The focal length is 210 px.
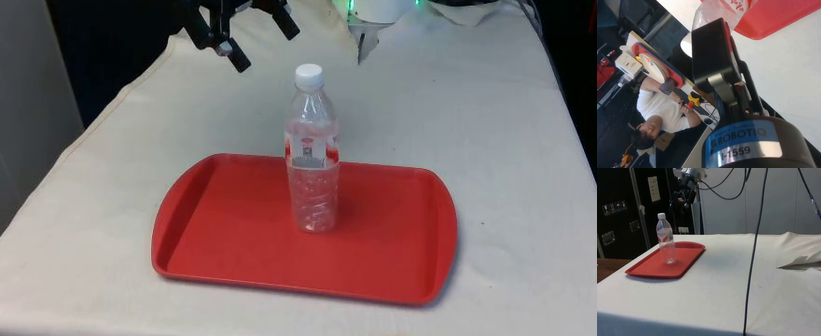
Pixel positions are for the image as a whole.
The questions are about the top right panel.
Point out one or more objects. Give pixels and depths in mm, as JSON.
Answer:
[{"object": "seated person", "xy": [663, 108], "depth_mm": 1964}]

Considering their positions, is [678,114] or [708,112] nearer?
[708,112]

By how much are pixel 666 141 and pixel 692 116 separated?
1678 millimetres

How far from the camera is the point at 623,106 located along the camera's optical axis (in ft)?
13.934

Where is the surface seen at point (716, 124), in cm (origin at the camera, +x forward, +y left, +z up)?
(173.3, -5.8, -29.5)

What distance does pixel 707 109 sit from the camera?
1.566m

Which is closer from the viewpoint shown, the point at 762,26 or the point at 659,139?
the point at 762,26

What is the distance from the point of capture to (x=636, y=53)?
135.8 centimetres

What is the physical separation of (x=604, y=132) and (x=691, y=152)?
3195 mm

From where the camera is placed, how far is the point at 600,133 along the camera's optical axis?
155.04 inches

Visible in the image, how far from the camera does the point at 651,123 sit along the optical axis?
1907 mm

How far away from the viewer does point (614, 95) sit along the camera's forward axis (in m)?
4.087

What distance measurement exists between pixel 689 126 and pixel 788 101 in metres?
1.408

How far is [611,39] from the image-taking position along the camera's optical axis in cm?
265.6

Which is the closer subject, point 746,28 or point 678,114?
point 746,28

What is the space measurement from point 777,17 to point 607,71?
8.836 feet

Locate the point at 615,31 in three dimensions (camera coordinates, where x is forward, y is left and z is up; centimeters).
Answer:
(264.8, 116.8, 69.4)

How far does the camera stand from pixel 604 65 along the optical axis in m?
2.704
